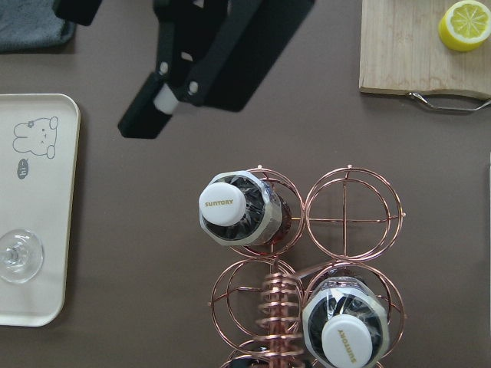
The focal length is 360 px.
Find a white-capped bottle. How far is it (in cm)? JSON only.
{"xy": [242, 212], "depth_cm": 27.8}
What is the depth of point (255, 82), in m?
0.159
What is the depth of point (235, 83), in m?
0.156
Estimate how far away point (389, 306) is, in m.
0.425
